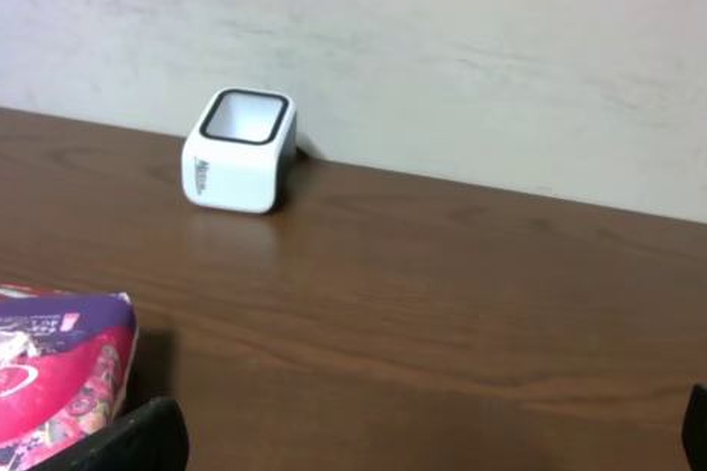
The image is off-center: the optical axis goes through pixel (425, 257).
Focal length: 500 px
Q: How far is the pink packet from the closed-fingertip point along each camera axis (x right, y down, z forward)? Report x, y, z in cm, measured from the fingertips.
A: (-17.3, 1.9, 11.4)
Q: How many cm is the scanner from the camera along each axis? The axes are x right, y down, z forward; give signed x, y, z.
A: (-17.0, -10.0, 45.3)
